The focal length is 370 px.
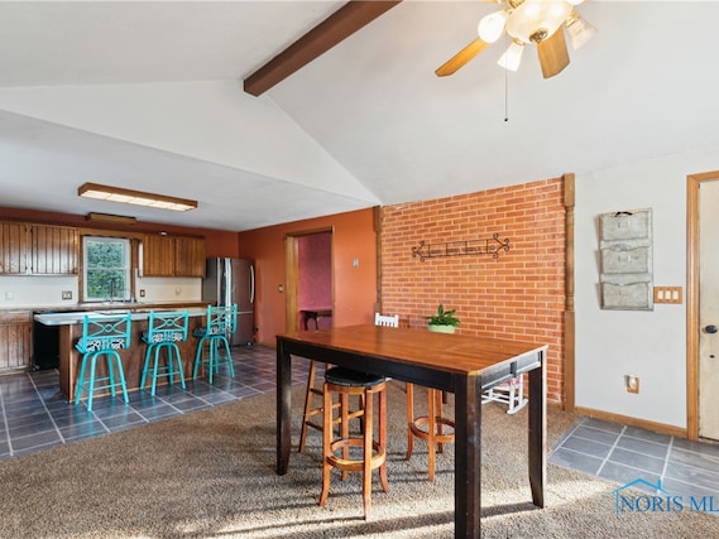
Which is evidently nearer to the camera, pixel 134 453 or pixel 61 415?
pixel 134 453

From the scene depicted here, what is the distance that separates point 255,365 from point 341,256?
6.52 feet

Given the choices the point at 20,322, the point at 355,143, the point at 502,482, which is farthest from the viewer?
the point at 20,322

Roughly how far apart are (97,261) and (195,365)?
284cm

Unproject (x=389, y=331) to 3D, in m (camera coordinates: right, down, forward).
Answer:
(0.22, 0.45, 2.70)

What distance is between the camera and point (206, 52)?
2.37 metres

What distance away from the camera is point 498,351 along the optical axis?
194 centimetres

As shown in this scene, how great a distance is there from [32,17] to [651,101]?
142 inches

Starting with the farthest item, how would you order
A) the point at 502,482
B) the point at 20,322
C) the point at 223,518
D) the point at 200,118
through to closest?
1. the point at 20,322
2. the point at 200,118
3. the point at 502,482
4. the point at 223,518

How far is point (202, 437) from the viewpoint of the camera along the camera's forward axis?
279 cm

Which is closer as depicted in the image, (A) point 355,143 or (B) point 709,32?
(B) point 709,32

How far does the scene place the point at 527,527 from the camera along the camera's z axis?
1878 mm

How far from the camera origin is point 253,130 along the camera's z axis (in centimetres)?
332

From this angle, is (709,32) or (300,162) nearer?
(709,32)

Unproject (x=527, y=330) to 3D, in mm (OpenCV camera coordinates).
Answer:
(1665, 603, 3721)

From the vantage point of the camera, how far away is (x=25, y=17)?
1.51m

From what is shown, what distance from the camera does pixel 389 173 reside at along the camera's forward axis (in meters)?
4.14

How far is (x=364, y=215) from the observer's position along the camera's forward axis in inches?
202

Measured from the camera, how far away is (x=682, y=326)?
2.97 m

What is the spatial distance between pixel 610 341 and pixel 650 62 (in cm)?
216

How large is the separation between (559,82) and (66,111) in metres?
3.29

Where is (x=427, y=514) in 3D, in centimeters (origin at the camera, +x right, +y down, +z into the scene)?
(36, 130, 195)

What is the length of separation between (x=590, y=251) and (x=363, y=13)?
9.00 ft
